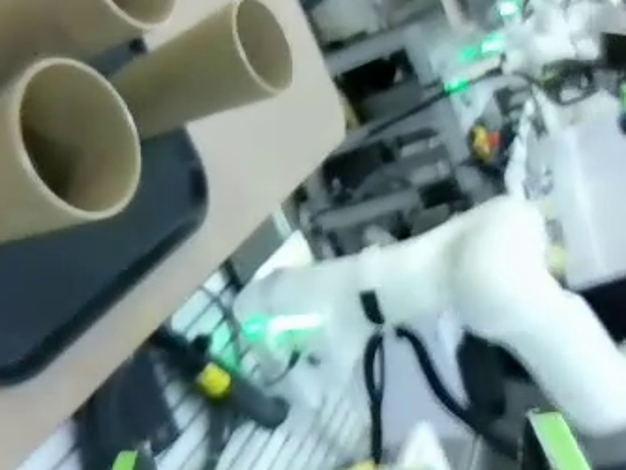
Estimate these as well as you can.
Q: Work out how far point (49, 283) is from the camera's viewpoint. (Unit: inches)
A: About 19.2 inches from the camera.
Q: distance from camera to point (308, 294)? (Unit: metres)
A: 0.945 metres or so.
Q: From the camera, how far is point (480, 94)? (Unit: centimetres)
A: Around 240.2 centimetres.
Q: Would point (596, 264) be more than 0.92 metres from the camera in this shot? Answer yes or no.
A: Yes
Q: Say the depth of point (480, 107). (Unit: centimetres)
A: Around 238.2 centimetres.
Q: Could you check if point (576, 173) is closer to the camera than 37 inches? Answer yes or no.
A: No
